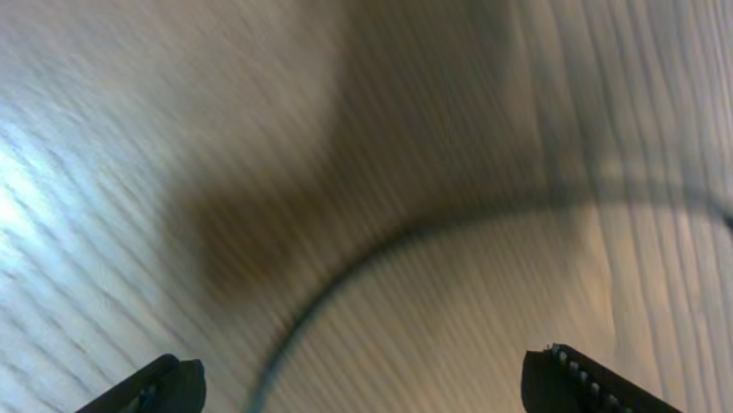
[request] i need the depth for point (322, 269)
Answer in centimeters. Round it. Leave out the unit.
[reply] 14
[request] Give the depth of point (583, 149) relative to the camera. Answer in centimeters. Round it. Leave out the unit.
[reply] 16
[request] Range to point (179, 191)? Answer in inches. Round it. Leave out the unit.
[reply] 5
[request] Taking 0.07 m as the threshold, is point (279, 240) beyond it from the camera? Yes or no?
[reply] yes
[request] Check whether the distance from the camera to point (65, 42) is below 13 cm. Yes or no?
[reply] yes
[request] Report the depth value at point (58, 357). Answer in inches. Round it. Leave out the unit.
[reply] 5
